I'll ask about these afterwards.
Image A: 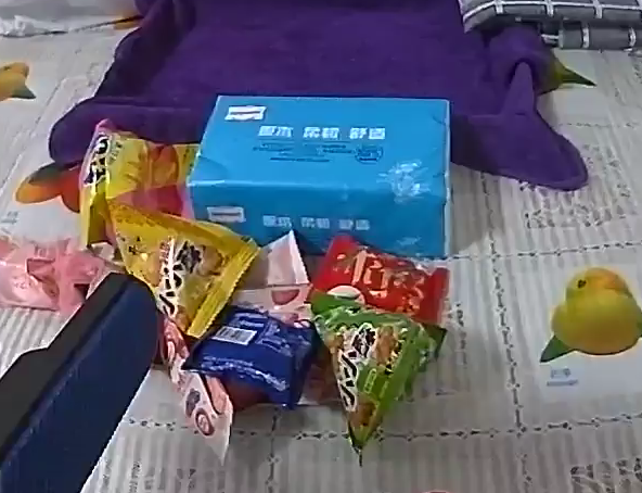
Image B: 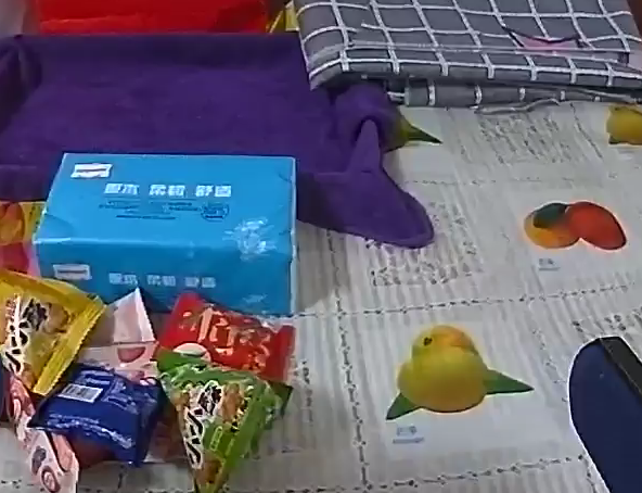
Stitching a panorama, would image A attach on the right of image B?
no

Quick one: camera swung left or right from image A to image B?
right

